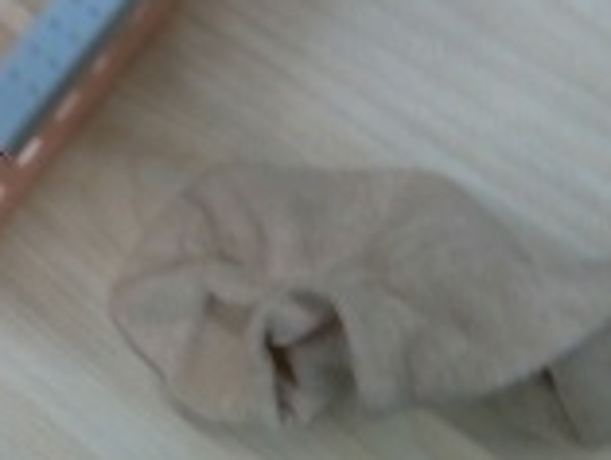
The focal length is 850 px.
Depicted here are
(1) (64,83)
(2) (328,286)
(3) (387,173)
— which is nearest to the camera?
(1) (64,83)

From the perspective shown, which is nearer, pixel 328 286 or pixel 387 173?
pixel 328 286

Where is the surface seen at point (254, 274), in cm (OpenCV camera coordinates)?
(-1.4, 1.1, 22.0)

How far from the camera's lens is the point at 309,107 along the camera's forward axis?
0.231 metres

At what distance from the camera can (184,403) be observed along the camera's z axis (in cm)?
22.1

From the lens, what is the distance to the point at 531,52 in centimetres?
23.6

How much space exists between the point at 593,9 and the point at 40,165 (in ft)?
0.502

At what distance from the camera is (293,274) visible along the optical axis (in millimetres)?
217

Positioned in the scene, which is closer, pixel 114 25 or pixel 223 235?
pixel 114 25

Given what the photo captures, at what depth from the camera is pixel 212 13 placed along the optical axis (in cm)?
23.1

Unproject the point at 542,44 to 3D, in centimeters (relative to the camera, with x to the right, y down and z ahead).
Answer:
(6.2, -5.0, 23.6)

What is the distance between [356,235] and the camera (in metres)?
0.223

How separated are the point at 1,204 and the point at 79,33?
0.257 feet

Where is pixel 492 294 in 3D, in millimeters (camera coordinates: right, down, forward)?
(43, 15, 216)

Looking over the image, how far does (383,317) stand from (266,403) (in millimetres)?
38

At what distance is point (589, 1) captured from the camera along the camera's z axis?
0.781 ft

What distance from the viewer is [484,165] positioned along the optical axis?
232 millimetres

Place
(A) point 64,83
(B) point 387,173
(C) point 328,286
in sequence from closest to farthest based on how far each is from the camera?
1. (A) point 64,83
2. (C) point 328,286
3. (B) point 387,173

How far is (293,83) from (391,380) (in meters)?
0.082

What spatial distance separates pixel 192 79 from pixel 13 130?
91 mm

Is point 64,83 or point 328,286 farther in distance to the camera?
point 328,286

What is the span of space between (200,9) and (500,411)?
13.1cm

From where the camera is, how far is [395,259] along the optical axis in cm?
22.0
